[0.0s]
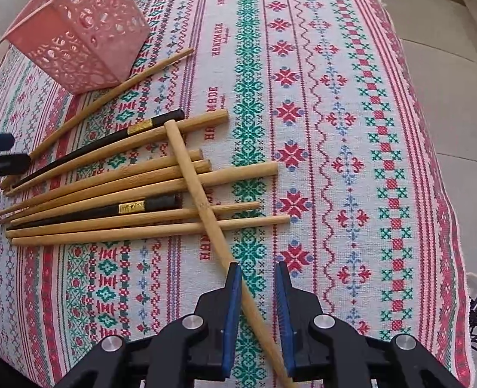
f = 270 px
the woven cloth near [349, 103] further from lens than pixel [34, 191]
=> No.
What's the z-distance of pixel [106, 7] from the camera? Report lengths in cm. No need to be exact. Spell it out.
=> Fourteen centimetres.
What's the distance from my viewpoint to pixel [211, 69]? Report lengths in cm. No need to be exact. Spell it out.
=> Seventeen centimetres.
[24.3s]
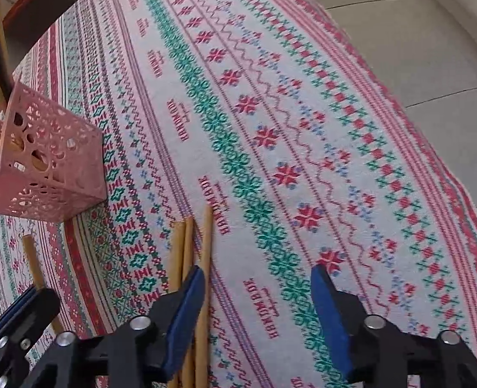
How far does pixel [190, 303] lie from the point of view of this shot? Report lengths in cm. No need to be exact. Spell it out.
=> Nine centimetres.
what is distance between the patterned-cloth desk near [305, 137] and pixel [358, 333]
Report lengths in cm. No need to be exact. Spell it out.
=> Twelve centimetres.
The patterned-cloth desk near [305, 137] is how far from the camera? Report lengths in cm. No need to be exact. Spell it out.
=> Sixteen centimetres.
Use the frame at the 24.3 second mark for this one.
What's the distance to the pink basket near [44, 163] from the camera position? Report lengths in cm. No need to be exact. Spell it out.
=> Thirteen centimetres.
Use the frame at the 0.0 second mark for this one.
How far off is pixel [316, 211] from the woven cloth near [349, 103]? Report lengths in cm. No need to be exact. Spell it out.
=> Seven centimetres.
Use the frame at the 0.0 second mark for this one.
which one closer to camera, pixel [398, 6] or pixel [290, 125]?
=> Pixel [290, 125].
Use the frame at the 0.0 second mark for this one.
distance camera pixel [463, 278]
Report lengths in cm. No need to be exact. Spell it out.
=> Twelve centimetres.
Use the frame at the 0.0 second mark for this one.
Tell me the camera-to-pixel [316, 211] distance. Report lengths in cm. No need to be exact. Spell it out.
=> Fourteen centimetres.
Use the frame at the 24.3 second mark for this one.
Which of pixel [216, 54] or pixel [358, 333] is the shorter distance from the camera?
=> Pixel [358, 333].
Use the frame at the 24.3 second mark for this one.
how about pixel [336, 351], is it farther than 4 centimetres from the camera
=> Yes.
